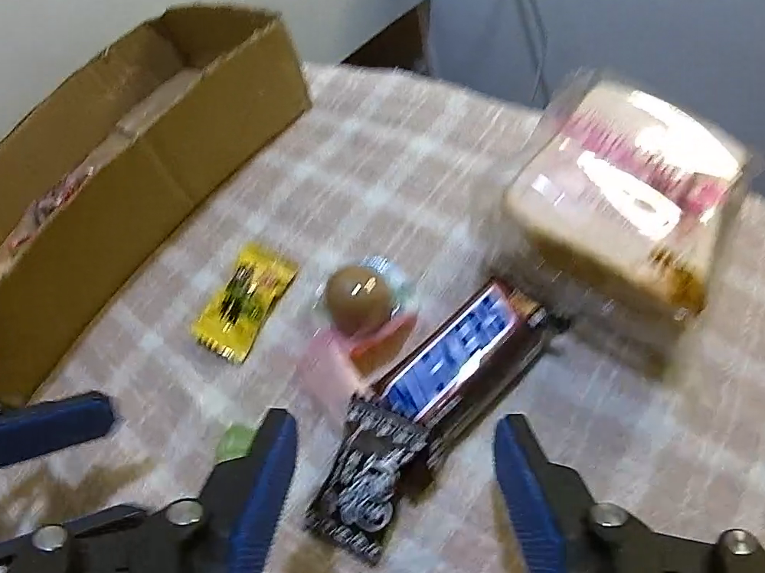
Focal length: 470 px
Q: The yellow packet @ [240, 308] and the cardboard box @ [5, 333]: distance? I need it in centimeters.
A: Roughly 11.9cm in a straight line.
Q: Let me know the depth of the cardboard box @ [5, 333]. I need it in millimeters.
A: Roughly 164mm from the viewpoint.
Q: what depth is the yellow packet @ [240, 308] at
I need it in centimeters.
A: It's 18.7cm away.
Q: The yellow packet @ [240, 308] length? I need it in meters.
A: 0.049m, roughly.
